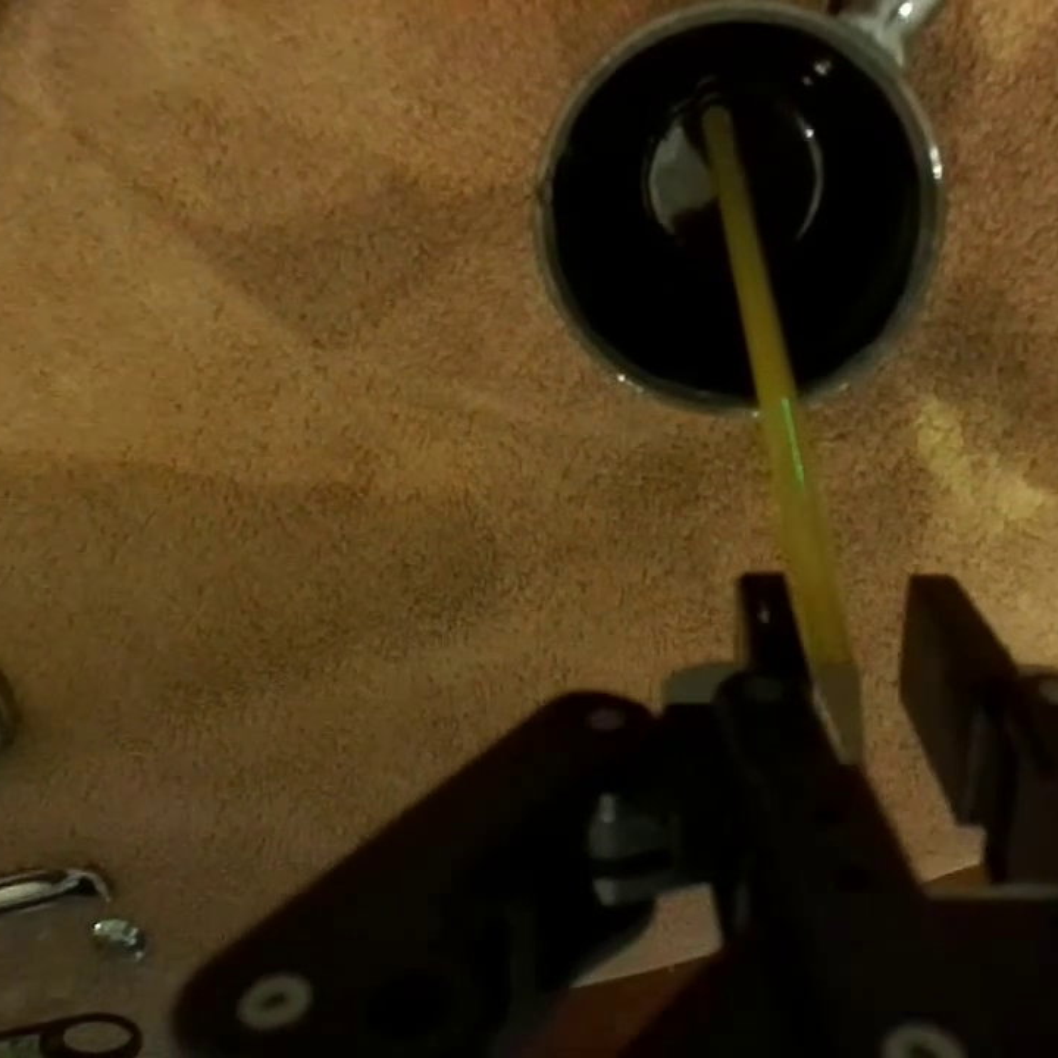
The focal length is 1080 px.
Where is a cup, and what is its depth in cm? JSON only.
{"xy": [661, 244], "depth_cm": 26.5}
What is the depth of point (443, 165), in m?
0.28
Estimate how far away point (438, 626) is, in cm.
32.9
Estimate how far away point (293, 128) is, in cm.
27.6
